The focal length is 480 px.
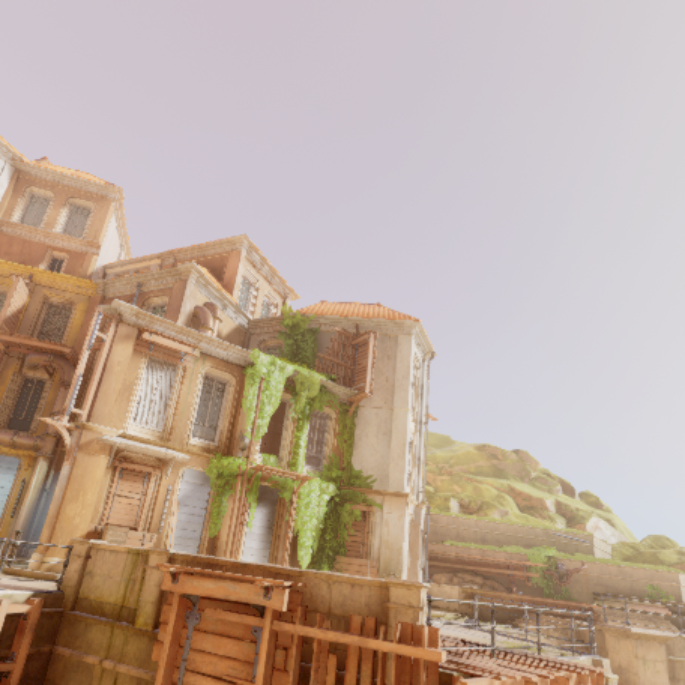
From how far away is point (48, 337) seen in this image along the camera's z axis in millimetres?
22677

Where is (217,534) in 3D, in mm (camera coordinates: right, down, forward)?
(-4591, 7019, 16745)

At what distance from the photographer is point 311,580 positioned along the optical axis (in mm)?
8239

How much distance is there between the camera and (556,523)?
32.6 m

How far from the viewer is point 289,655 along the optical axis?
7606mm

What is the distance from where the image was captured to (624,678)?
14653 mm

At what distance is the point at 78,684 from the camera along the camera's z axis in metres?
8.82

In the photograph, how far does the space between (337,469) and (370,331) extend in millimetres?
6624

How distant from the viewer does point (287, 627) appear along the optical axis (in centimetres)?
756

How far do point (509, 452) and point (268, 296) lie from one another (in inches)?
948

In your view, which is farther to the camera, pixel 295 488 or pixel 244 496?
pixel 295 488

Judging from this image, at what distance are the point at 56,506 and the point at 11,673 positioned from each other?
6.44 m

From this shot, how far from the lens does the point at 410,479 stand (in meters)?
23.2

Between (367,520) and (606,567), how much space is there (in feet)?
41.7

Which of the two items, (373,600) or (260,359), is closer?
(373,600)

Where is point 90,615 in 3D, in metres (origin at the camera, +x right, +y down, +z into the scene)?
(-5.37, 5.83, 9.50)

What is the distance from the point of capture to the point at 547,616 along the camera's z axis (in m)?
19.0

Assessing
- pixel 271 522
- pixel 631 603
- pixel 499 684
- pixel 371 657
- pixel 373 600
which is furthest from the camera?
pixel 631 603

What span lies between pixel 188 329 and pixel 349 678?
13804 millimetres

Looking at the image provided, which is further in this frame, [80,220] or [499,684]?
[80,220]

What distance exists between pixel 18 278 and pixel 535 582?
92.5 feet

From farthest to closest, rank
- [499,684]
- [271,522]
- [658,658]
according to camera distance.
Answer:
1. [271,522]
2. [658,658]
3. [499,684]

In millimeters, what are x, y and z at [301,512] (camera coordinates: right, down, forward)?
(-1730, 7052, 19135)
